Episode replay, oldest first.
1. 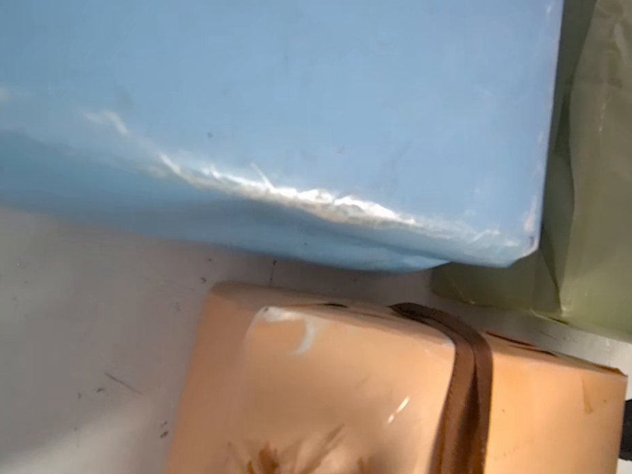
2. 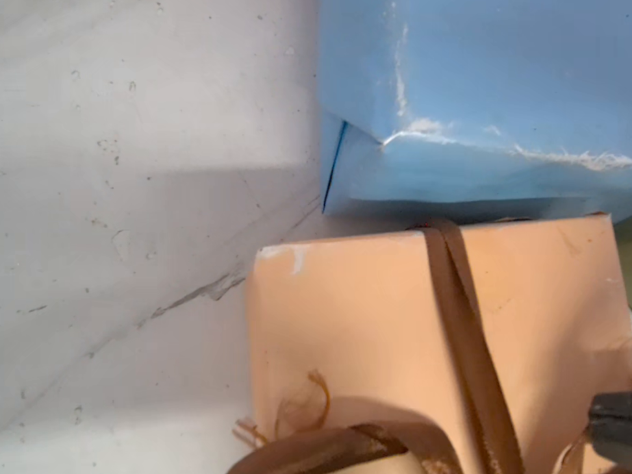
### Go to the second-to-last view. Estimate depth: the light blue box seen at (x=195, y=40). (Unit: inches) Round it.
The light blue box seen at (x=195, y=40) lies at roughly 3 inches from the camera.

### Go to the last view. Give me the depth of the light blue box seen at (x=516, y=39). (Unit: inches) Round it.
From the look of it, the light blue box seen at (x=516, y=39) is 6 inches from the camera.

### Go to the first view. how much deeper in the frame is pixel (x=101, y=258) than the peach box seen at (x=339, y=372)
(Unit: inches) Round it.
Subtracting the depth of the peach box seen at (x=339, y=372) from that of pixel (x=101, y=258) gives 2 inches.

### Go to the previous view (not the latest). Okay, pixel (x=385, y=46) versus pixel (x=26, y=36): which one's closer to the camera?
Of pixel (x=385, y=46) and pixel (x=26, y=36), nearest the camera position is pixel (x=26, y=36).

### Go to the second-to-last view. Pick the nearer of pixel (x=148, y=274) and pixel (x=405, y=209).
Of pixel (x=148, y=274) and pixel (x=405, y=209), the one in front from the camera's view is pixel (x=405, y=209).

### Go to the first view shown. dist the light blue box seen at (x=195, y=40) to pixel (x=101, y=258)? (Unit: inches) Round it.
The 3D distance between the light blue box seen at (x=195, y=40) and pixel (x=101, y=258) comes to 3 inches.

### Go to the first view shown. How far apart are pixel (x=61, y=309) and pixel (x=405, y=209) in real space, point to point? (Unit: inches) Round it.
Pixel (x=61, y=309) and pixel (x=405, y=209) are 4 inches apart.

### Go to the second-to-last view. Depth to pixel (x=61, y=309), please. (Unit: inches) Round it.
Seen from the camera, pixel (x=61, y=309) lies at a depth of 5 inches.

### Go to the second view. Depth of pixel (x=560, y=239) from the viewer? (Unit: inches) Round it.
Seen from the camera, pixel (x=560, y=239) lies at a depth of 6 inches.

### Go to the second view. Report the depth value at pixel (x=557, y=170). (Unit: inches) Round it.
Relative to the camera, pixel (x=557, y=170) sits at a depth of 6 inches.

